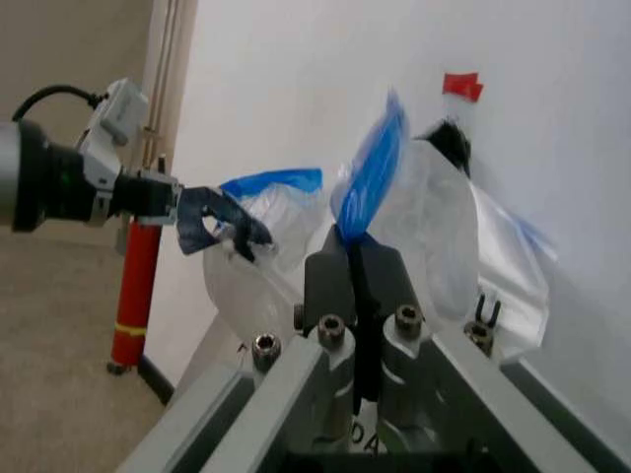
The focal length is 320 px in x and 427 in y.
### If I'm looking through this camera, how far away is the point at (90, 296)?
Measured from the camera, the point at (90, 296) is 1.372 metres away.

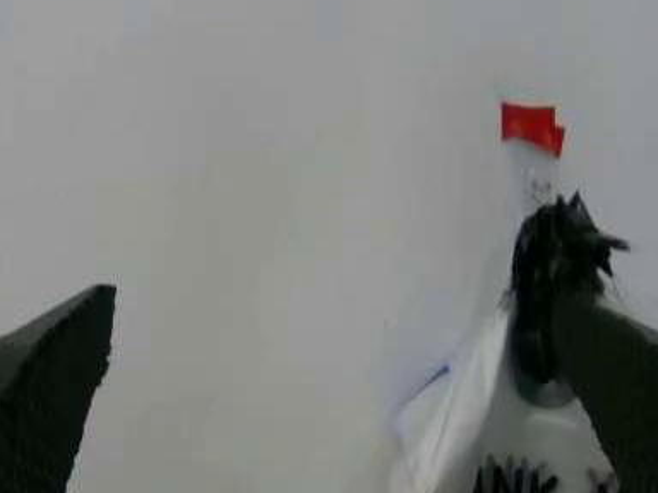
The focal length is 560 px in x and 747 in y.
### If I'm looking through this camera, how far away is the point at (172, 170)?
Measured from the camera, the point at (172, 170) is 0.455 metres away.

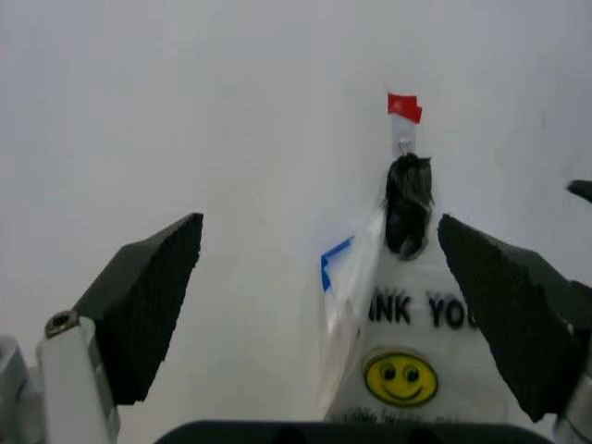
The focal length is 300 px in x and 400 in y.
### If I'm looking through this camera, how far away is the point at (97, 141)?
Measured from the camera, the point at (97, 141) is 0.426 metres away.

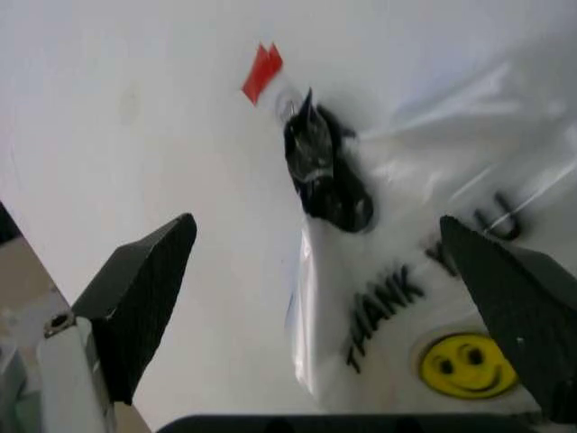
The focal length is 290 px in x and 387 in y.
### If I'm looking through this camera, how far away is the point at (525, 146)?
Measured from the camera, the point at (525, 146) is 0.205 metres away.

